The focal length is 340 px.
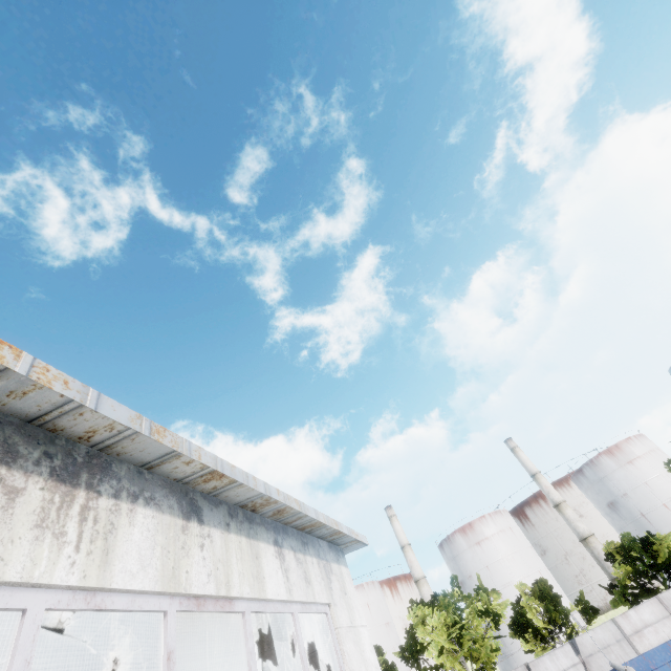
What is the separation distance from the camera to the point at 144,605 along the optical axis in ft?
8.38

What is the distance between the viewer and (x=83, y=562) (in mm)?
2264

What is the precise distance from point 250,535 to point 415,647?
1249 inches

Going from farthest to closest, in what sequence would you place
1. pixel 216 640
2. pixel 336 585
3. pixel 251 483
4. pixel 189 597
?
1. pixel 216 640
2. pixel 336 585
3. pixel 251 483
4. pixel 189 597

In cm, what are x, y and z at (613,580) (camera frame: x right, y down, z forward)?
(3573, 3142, 4306)

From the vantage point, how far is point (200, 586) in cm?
306

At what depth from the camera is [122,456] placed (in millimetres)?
2955

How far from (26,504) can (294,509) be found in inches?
129

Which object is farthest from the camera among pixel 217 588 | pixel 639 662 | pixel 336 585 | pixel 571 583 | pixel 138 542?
pixel 571 583

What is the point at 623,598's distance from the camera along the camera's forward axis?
24828mm

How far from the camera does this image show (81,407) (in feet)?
7.98

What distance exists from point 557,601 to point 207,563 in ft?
107

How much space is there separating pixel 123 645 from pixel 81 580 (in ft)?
25.0

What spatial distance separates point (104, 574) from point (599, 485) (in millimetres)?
67073

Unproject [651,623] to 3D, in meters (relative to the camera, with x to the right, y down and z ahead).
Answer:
(19.29, 17.56, 20.47)

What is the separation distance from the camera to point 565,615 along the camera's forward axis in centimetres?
2358

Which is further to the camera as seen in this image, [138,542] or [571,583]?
[571,583]

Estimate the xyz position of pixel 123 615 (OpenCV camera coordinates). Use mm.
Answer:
(-3441, 4545, 5438)

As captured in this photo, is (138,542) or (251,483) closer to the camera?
(138,542)

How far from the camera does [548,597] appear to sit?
2533 centimetres

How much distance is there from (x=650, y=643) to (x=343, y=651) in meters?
27.8

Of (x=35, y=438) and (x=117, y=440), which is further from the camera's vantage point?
(x=117, y=440)

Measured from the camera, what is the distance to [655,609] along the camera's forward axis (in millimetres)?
20719
